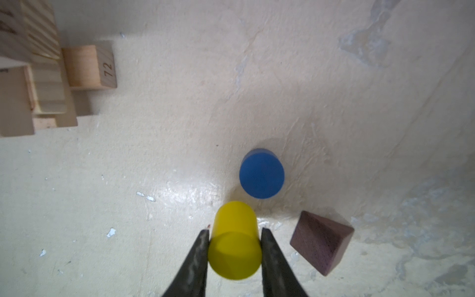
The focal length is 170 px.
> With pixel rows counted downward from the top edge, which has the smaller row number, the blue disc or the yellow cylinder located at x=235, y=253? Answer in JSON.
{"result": "the blue disc"}
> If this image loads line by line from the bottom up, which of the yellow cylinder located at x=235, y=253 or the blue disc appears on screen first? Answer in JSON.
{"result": "the yellow cylinder"}
